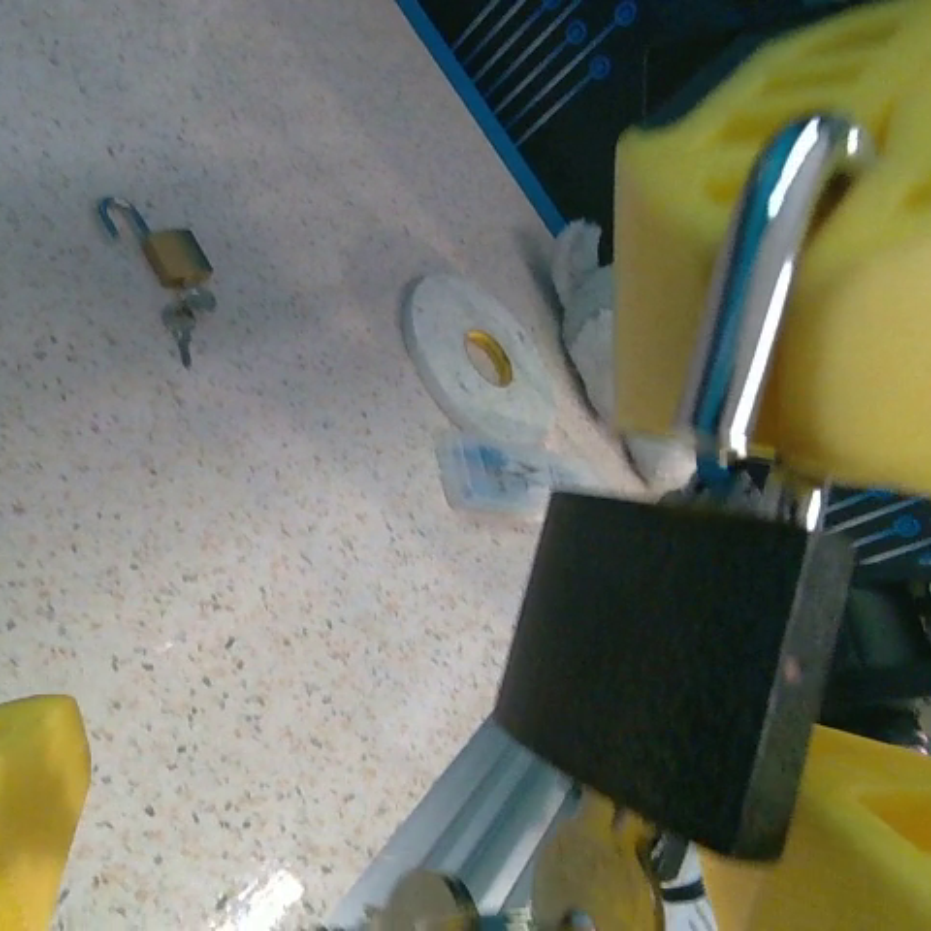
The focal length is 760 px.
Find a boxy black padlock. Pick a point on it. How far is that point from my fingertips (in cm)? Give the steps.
Where the fingertips would meet: pixel (380, 741), depth ≈ 9.3 cm
Boxy black padlock: pixel (672, 670), depth ≈ 6.4 cm
Ahead = object depth − fingertip depth = 6.4 − 9.3 = -2.9 cm
Right of the fingertips ≈ 2.4 cm
Down from the fingertips ≈ -1.7 cm
Straight-line distance = √(ahead² + right² + down²) = √((-2.9)² + 2.4² + (-1.7)²) = 4.1 cm
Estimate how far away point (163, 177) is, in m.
0.373
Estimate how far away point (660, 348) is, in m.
0.068
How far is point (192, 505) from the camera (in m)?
0.298
